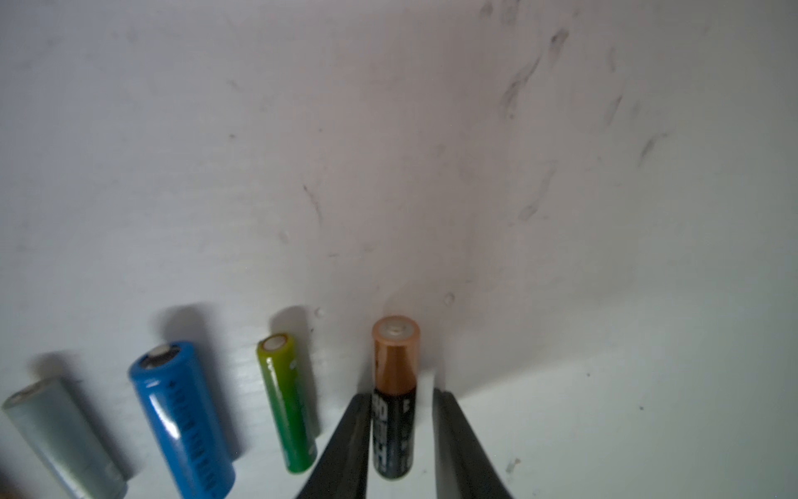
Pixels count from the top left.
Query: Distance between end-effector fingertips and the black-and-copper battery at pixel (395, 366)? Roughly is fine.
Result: The black-and-copper battery at pixel (395, 366) is located 30 millimeters from the end effector's fingertips.
